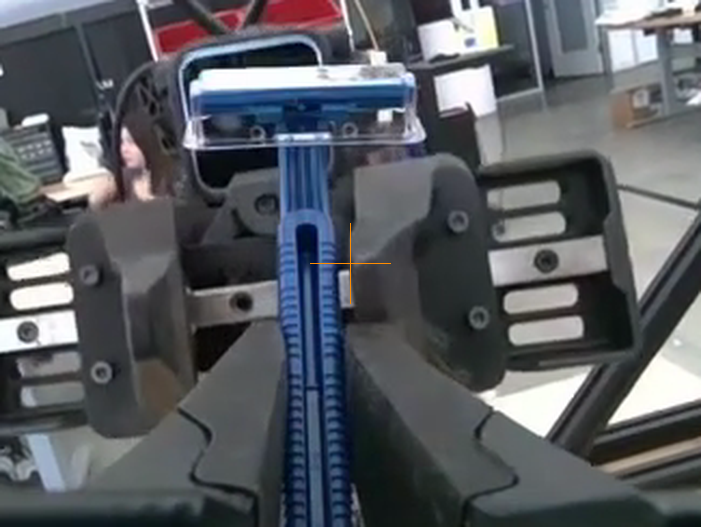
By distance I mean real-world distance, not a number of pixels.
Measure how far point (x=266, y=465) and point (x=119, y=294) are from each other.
4.3 inches.
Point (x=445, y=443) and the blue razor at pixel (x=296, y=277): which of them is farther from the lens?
The blue razor at pixel (x=296, y=277).
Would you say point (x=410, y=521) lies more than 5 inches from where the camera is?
Nope.
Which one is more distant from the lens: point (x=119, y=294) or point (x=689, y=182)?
Point (x=689, y=182).
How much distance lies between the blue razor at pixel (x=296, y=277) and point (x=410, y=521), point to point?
1.8 inches.
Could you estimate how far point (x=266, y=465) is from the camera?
2.8 inches.
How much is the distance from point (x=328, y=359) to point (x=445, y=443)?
1.4 inches.
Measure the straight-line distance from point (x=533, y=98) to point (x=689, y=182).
62.2 inches.
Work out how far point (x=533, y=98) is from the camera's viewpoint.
208.5 inches.
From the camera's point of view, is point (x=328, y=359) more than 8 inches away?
Nope.
